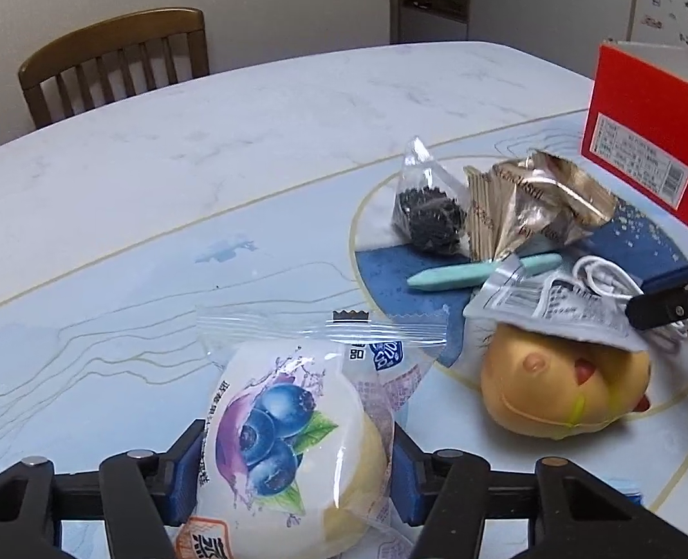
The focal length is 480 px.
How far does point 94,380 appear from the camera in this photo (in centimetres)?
20.6

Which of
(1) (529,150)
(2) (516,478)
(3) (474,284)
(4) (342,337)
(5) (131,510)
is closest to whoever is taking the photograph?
(5) (131,510)

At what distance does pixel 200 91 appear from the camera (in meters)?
0.501

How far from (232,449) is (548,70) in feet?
2.285

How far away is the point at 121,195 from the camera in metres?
0.334

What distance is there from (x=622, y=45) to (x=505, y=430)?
1.207ft

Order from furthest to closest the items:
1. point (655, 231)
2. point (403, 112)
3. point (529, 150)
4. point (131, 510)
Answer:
point (403, 112) > point (529, 150) > point (655, 231) > point (131, 510)

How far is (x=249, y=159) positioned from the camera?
0.368 m

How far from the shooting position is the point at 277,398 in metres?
0.120

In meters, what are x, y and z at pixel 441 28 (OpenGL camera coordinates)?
(0.630, 1.554, -2.656)

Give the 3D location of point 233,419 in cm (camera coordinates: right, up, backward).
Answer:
(-2.8, -3.6, -11.8)

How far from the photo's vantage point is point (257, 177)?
0.345 metres

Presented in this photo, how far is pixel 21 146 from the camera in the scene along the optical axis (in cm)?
42.6

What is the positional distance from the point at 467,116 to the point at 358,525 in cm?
41.9

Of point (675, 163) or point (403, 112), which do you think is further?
point (403, 112)

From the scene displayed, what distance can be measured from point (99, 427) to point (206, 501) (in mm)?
111

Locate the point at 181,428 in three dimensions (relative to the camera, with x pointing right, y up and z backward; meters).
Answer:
(-0.068, -0.063, -0.189)

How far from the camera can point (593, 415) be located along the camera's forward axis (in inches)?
6.21

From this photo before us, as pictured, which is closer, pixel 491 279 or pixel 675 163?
pixel 491 279

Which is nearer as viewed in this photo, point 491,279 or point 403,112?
point 491,279

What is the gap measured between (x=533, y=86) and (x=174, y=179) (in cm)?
45.1

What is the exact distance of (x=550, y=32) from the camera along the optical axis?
2.022m

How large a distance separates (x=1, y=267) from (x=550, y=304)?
0.330 meters
